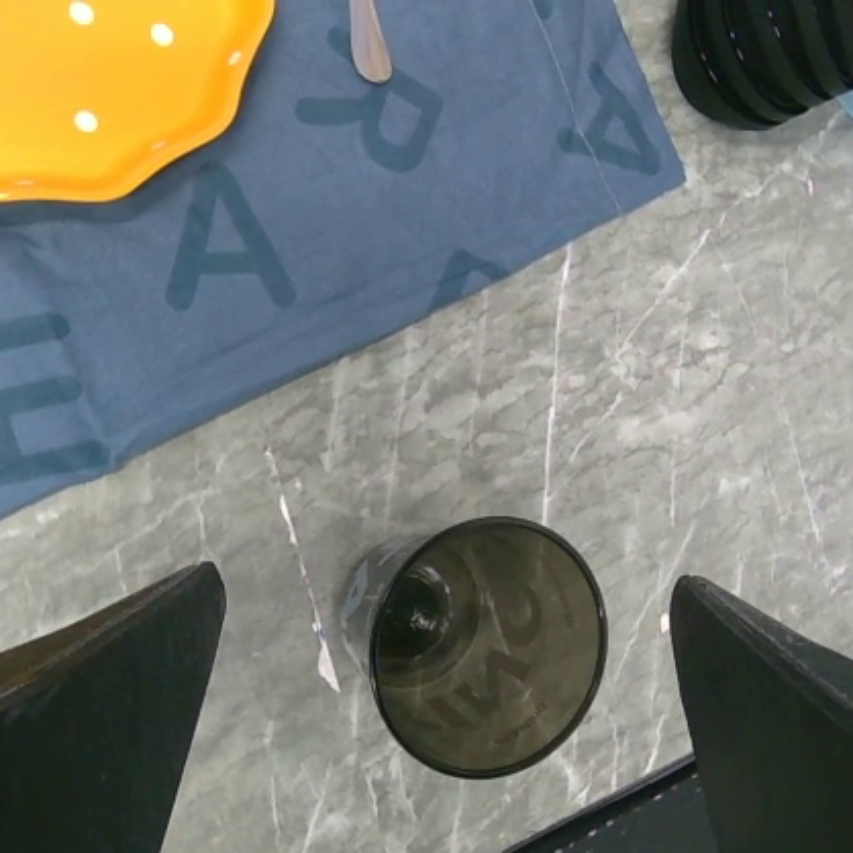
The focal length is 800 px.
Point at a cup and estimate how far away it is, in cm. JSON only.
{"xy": [474, 631], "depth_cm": 34.2}
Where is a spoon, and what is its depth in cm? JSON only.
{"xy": [366, 31], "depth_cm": 34.0}
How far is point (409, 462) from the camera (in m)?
0.355
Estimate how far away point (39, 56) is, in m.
0.282
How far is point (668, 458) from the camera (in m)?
0.415
